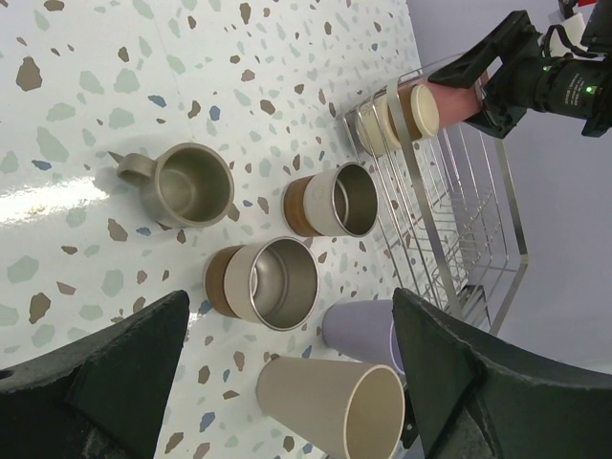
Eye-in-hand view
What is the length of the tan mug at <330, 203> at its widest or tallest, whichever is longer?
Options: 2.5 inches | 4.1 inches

4.1 inches

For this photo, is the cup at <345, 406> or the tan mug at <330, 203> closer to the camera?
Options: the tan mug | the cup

the cup

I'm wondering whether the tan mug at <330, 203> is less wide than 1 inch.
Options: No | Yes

No

